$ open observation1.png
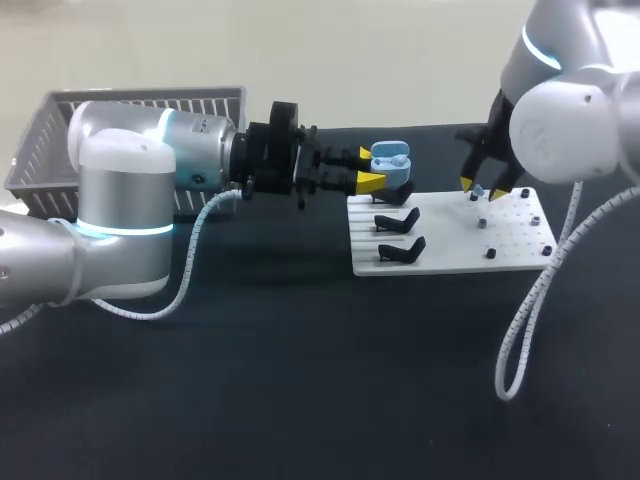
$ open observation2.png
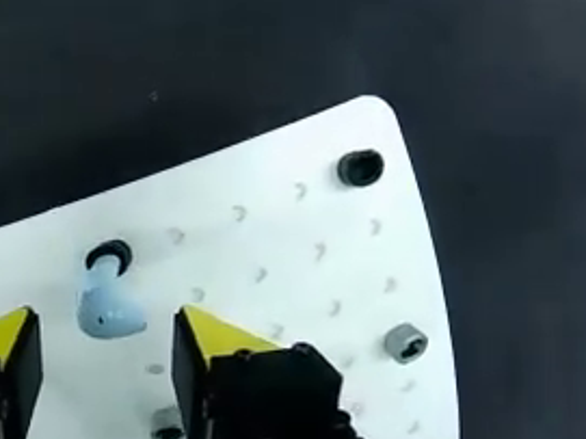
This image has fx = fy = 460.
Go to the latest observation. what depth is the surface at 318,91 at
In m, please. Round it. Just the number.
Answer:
0.15
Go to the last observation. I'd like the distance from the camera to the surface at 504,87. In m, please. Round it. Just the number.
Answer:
0.17
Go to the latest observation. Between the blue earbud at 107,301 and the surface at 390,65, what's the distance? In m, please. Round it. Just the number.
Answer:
0.12
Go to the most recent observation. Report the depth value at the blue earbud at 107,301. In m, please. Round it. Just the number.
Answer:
0.10
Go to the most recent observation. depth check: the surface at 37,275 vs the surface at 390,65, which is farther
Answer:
surface at 390,65
